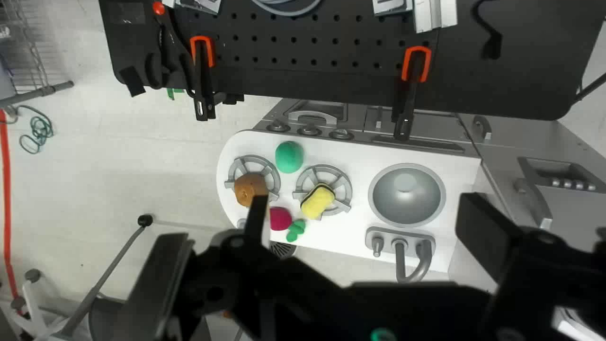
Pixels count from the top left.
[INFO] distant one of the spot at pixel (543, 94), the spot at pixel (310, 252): The spot at pixel (310, 252).
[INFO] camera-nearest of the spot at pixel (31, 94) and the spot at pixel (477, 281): The spot at pixel (477, 281).
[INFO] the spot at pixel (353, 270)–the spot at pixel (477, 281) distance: 3.2 feet.
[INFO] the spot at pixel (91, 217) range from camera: 6.0 feet.
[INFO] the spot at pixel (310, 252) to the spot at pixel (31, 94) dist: 4.0 feet.
